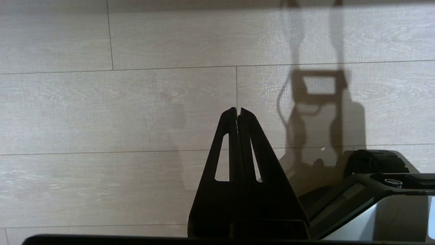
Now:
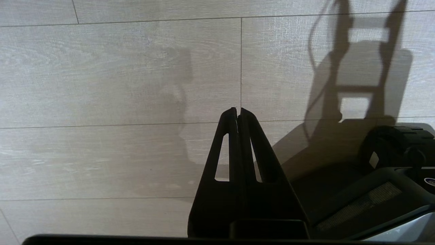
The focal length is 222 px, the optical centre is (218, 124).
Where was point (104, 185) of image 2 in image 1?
[112, 211]
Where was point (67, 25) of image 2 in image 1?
[104, 71]
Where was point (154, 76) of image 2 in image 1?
[167, 109]
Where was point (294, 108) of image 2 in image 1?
[282, 137]
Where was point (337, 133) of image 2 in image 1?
[321, 159]
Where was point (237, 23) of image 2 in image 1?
[233, 70]
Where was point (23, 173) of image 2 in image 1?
[39, 198]
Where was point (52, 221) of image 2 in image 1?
out of view
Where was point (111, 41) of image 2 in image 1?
[136, 82]
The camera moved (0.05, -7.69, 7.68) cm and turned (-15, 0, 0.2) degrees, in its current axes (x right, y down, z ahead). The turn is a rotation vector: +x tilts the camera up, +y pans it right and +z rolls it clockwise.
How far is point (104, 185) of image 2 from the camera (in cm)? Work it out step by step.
Match in image 1: (112, 211)
Lens distortion: small
Without the rotation = (112, 211) rotated by (15, 0, -0.2) degrees = (119, 149)
Parallax in y = 149 - 185 = -36 px
Pixels from centre = 149 - 124 = 25 px
Depth = (focal length · move down - pixels from centre · move ahead) / parallax = (222 · (-7.69) - 25 · 7.68) / (-36) = (-1707.18 - 192) / (-36) = -1899.18 / (-36) = 52.8 cm
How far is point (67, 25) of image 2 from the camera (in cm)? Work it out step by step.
Match in image 1: (104, 71)
Lens distortion: small
Without the rotation = (104, 71) rotated by (15, 0, -0.2) degrees = (92, 4)
Parallax in x = 92 - 67 = 25 px
Pixels from centre = 92 - 218 = -126 px
Depth = (focal length · move right - pixels from centre · move ahead) / parallax = (222 · 0.05 - (-126) · 7.68) / 25 = (11.1 - (-967.68)) / 25 = 978.78 / 25 = 39.2 cm
